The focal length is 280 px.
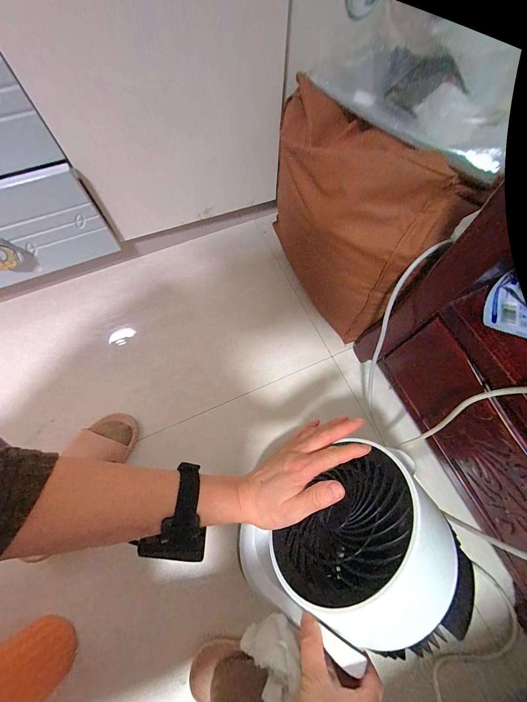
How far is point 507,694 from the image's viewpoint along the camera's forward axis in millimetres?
439

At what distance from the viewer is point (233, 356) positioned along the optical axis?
0.685 metres

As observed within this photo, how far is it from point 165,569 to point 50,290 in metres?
0.724

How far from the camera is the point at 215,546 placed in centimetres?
54.1

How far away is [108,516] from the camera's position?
0.820ft

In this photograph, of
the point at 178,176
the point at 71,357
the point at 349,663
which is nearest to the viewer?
the point at 349,663

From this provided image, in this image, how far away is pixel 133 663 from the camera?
0.471 m

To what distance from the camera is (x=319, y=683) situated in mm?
260

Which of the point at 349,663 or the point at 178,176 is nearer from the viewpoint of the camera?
the point at 349,663

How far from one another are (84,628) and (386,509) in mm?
578

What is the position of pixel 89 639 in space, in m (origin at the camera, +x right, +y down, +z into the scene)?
(-0.303, 0.501, 0.485)

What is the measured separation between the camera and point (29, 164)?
18.74 inches

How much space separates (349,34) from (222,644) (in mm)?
974

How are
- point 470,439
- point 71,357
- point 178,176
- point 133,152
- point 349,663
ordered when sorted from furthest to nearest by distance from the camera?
point 71,357, point 178,176, point 133,152, point 470,439, point 349,663

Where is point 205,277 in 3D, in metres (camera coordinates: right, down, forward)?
(-0.161, -0.205, 0.781)

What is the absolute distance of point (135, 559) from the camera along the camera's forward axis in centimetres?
53.5

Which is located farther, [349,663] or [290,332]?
[290,332]

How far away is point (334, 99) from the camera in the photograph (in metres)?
0.467

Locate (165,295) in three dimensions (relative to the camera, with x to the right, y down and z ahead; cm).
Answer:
(-26.1, -14.7, 74.3)

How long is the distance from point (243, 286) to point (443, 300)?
0.504 meters

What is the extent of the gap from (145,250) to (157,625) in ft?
2.735

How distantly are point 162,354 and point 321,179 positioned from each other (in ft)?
1.648

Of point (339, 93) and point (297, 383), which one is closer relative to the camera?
point (339, 93)
